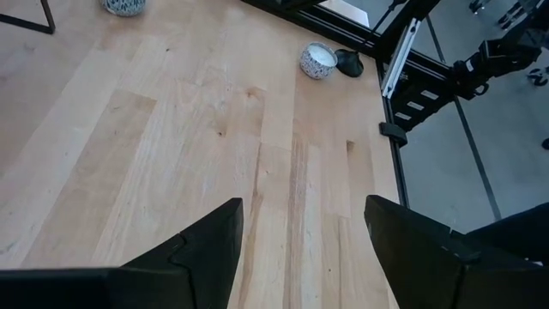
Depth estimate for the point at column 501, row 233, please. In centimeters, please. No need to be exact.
74 cm
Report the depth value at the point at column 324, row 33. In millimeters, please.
562 mm
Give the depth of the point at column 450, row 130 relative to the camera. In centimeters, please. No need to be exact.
220 cm
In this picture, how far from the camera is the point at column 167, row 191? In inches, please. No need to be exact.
12 in
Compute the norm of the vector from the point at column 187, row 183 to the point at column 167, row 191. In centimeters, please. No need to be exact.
2 cm
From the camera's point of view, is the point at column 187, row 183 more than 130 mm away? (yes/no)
Yes
